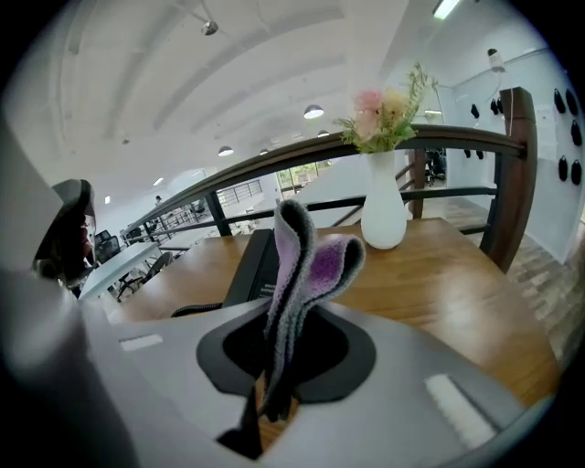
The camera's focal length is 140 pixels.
Point (273, 281) and point (300, 196): which is further from the camera? Reply in plain English.
Answer:
Between point (273, 281) and point (300, 196), the more distant from the lens is point (300, 196).
From the camera, how far is point (408, 169)? Reply in plain English.
Answer:
Relative to the camera, point (408, 169) sits at a depth of 4.6 ft.
Does the camera see point (274, 277) from a shorter distance than point (245, 110)? Yes or no?
Answer:
yes
Any idea how far point (239, 122) is from point (207, 120)? Reply in plain English.
Answer:
The 3D distance between point (239, 122) and point (207, 120) comes to 3.8 ft.
Find the real distance, not the image one, between point (274, 277) and point (245, 110). Reply in plain English.
Answer:
The estimated distance from point (245, 110) to point (274, 277) is 18.4 ft.
Between point (207, 120) and point (239, 122), which is further from where the shot was taken? Reply in plain English.
Answer:
Between point (207, 120) and point (239, 122), the one that lies farther from the camera is point (239, 122).
